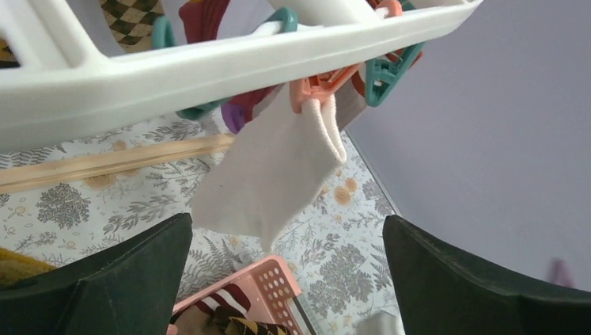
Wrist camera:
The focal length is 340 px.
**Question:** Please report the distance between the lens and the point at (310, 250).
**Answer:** approximately 58.7 centimeters

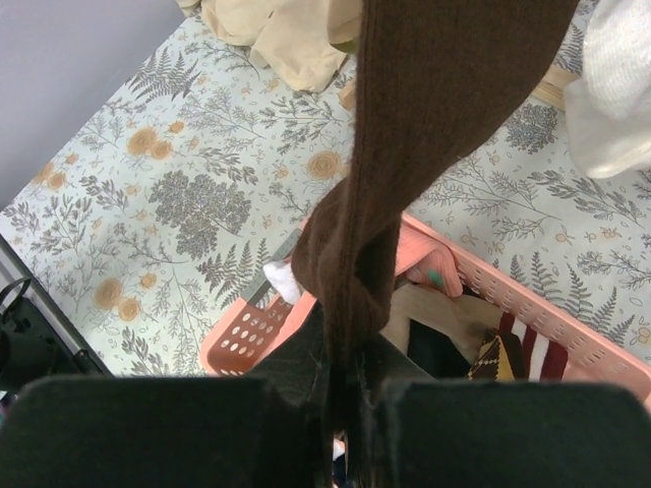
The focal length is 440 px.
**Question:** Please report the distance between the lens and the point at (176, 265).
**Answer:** approximately 52.4 centimeters

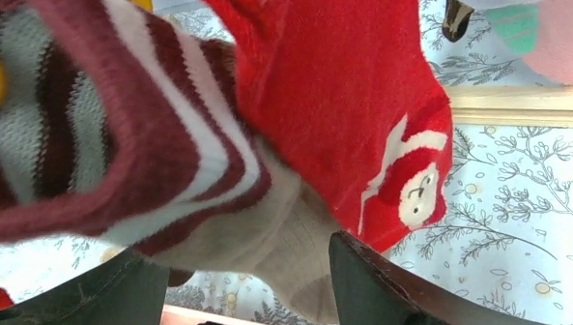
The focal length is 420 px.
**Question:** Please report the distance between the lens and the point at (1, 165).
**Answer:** approximately 6.8 centimeters

